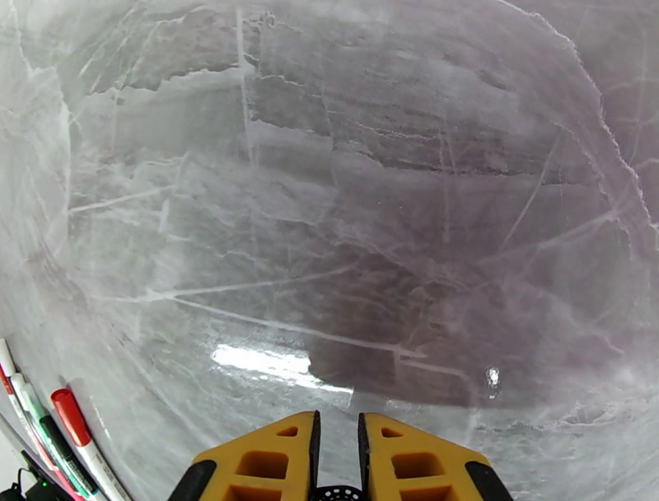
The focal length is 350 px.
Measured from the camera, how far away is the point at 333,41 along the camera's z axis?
82 millimetres

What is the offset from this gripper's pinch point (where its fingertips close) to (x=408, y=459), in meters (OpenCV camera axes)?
(0.014, -0.002, -0.022)

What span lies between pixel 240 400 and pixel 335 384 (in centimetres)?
3.8

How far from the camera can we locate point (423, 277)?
9.1 cm

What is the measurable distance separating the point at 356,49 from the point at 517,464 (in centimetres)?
14.9

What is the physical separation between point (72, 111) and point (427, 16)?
0.144m

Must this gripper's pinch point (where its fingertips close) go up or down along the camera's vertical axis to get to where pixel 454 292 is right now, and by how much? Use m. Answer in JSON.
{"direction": "up", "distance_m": 0.038}

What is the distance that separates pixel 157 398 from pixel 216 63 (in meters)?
0.134

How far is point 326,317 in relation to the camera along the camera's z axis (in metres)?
0.100

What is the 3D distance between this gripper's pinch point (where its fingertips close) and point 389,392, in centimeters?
1.8

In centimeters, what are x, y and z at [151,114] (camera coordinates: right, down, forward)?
(-6.3, -4.7, 9.8)

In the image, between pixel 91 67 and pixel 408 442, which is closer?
pixel 408 442

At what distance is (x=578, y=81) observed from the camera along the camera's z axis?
0.226ft

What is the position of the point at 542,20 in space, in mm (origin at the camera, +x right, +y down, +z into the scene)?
(58, -66, 67)

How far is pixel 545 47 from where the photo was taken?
0.069m

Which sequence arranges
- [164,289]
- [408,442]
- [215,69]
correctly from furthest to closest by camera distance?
[164,289] > [215,69] > [408,442]

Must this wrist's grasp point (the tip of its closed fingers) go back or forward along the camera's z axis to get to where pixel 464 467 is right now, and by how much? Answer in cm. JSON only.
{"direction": "back", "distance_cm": 3.2}

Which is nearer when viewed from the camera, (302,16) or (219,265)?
(302,16)

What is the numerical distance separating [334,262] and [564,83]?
0.084 meters

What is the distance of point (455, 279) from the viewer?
0.090 meters

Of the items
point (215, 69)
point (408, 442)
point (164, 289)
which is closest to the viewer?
point (408, 442)

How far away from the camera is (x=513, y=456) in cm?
9.8

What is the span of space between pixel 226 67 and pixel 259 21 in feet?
0.058

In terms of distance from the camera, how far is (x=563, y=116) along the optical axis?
73 mm

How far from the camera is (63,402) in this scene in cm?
14.3

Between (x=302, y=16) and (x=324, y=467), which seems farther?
(x=324, y=467)

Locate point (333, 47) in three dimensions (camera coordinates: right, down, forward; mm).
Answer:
(-2, -55, 82)
